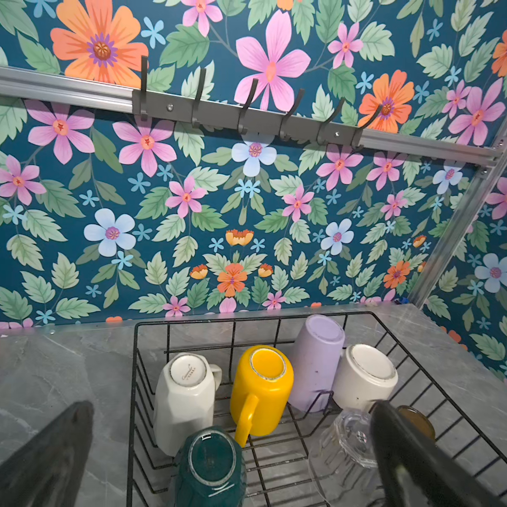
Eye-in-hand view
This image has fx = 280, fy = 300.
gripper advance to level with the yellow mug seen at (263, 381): 20.4 centimeters
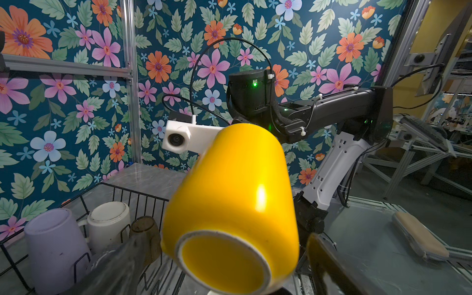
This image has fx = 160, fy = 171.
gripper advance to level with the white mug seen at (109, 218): 20.9 centimeters
